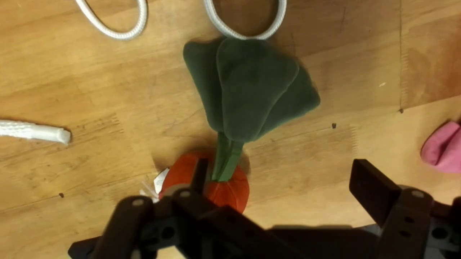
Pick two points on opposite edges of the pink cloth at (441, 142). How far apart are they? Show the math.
Real size ≈ 4.5 cm
Endpoints: (441, 127), (441, 170)
Size in pixels = 170 - 127 = 43 px
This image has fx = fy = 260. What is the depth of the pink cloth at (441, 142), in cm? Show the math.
Depth = focal length × real size / size in pixels = 260 × 4.5 / 43 = 27.2 cm
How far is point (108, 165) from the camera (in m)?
0.277
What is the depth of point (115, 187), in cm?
29.0
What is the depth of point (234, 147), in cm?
21.7
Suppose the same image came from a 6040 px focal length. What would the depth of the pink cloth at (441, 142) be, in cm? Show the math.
Depth = focal length × real size / size in pixels = 6040 × 4.5 / 43 = 632.1 cm
